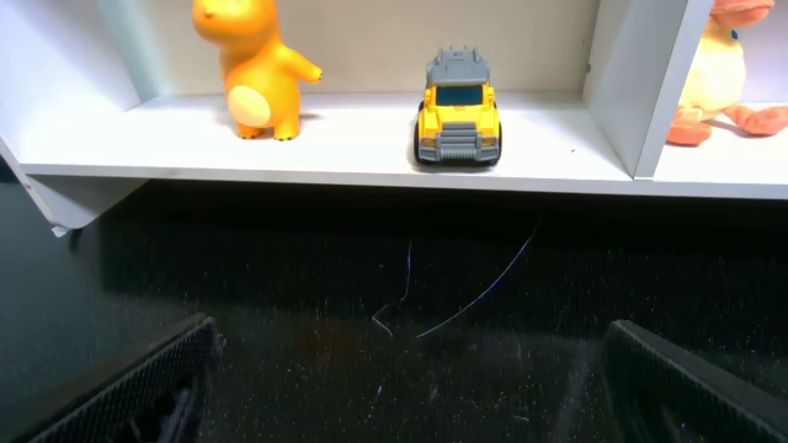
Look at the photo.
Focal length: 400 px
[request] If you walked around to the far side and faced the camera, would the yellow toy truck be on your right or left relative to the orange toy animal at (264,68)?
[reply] Left
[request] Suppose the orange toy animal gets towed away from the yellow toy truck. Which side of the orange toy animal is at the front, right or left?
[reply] Left
